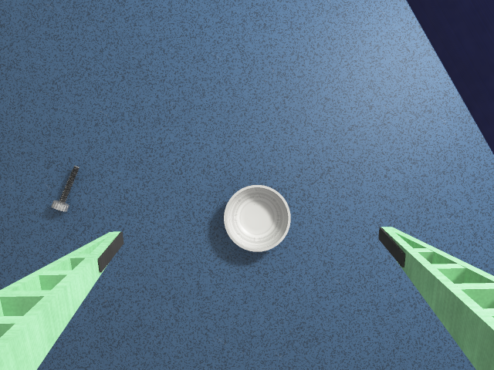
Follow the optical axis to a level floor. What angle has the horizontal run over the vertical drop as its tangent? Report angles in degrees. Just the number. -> 3
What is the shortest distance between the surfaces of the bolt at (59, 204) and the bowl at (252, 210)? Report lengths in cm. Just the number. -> 19
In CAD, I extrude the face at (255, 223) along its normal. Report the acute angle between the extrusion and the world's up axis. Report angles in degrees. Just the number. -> 0
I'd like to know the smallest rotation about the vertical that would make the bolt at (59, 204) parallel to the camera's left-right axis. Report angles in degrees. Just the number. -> 68
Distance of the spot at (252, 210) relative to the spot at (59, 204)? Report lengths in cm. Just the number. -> 24
